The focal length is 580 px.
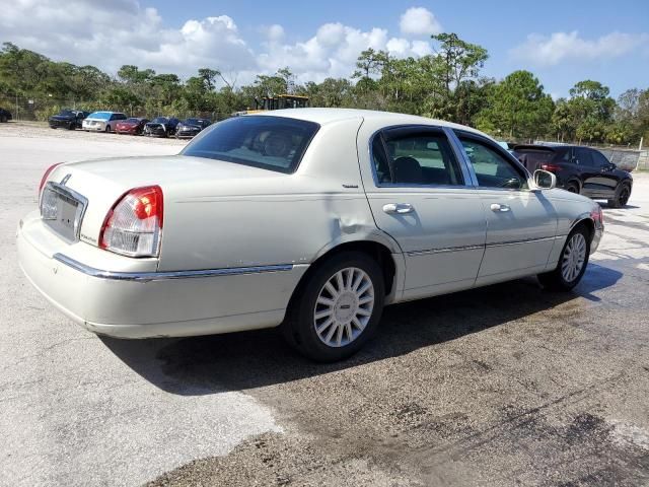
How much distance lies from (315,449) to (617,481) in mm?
1432

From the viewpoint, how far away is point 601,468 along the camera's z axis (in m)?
2.87

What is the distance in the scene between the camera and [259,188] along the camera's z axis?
131 inches

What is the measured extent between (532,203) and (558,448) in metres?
2.67

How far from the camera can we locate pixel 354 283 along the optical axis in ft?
12.6

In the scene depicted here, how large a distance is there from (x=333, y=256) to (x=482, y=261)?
1558 millimetres

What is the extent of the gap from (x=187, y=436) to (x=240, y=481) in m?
0.46

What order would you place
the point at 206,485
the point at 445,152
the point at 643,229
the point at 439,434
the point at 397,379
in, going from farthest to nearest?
the point at 643,229 > the point at 445,152 > the point at 397,379 > the point at 439,434 > the point at 206,485

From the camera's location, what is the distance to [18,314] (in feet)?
14.2

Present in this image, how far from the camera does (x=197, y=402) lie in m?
3.24

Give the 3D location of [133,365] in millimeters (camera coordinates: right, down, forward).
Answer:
(-1186, 758, 3629)

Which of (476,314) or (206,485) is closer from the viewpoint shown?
(206,485)

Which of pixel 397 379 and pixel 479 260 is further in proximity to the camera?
pixel 479 260

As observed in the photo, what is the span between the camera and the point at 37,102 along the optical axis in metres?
54.9

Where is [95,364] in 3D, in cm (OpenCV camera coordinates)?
(-141, 74, 359)

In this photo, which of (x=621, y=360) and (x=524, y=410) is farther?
(x=621, y=360)

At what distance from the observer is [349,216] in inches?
145

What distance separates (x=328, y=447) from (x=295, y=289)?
1.01 m

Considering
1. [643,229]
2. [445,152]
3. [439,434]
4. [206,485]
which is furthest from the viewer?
[643,229]

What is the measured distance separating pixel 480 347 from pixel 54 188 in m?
3.19

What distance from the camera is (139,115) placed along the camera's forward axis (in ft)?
201

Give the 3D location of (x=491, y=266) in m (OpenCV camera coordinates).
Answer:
(1.37, 0.19, 4.79)

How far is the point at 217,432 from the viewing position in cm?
294
